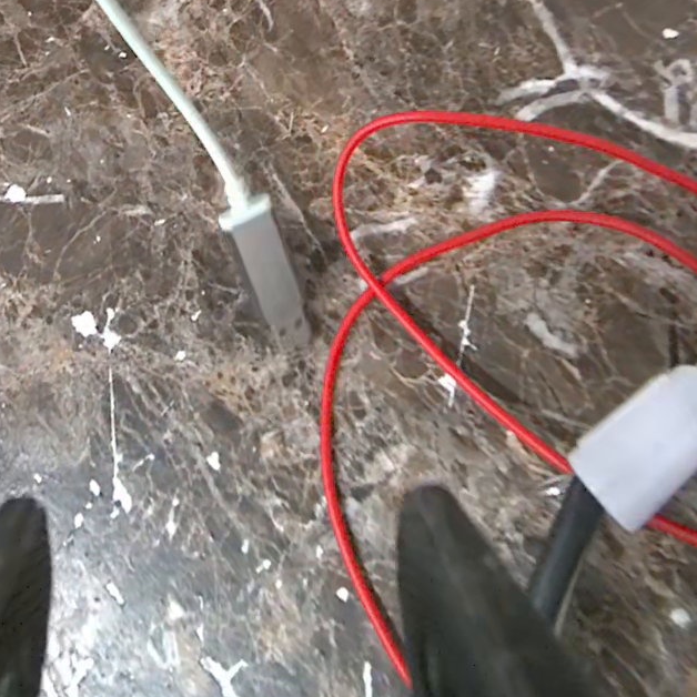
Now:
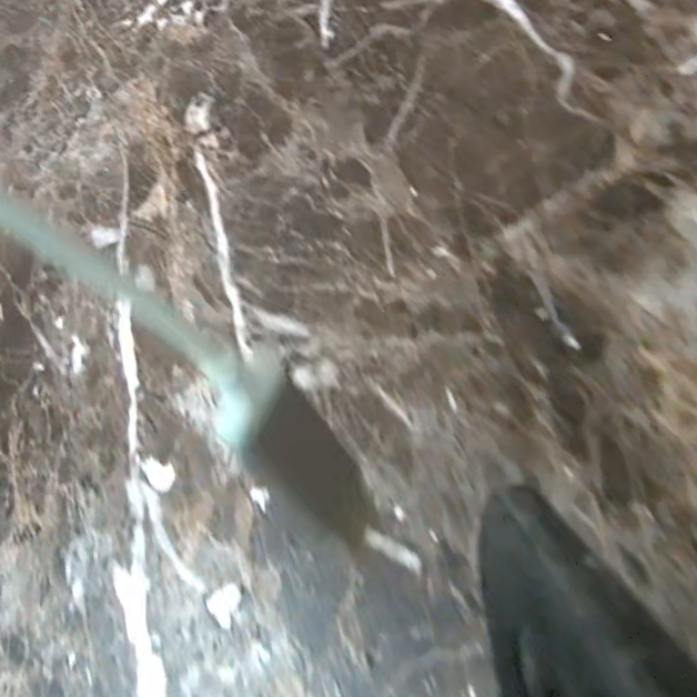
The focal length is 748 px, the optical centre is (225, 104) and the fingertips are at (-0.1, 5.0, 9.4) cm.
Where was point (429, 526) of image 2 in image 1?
[68, 174]
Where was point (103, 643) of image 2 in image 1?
out of view
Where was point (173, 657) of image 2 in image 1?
out of view
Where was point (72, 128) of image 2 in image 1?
out of view
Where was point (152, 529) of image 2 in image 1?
out of view
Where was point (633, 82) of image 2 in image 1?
out of view
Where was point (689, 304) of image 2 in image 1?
[172, 13]
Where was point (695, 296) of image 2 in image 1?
[175, 8]
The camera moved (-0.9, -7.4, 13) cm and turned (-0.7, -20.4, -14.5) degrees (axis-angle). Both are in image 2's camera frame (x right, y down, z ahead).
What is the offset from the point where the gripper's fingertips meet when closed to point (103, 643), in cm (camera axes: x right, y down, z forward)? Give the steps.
Match in image 1: out of view, so can't triangulate
Depth ≈ 20.7 cm
Right of the camera ≈ -3.4 cm
Down from the camera ≈ 14.0 cm
Offset = (right, down, depth) - fingertips = (-3.4, 14.0, 20.7) - (-0.1, 5.0, 9.4) = (-3.3, 9.0, 11.3) cm
Between the fingers? no
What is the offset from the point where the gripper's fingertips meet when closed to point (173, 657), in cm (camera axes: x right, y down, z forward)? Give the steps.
Match in image 1: out of view, so can't triangulate
Depth ≈ 19.5 cm
Right of the camera ≈ -1.4 cm
Down from the camera ≈ 13.5 cm
Offset = (right, down, depth) - fingertips = (-1.4, 13.5, 19.5) - (-0.1, 5.0, 9.4) = (-1.3, 8.5, 10.1) cm
Between the fingers? no
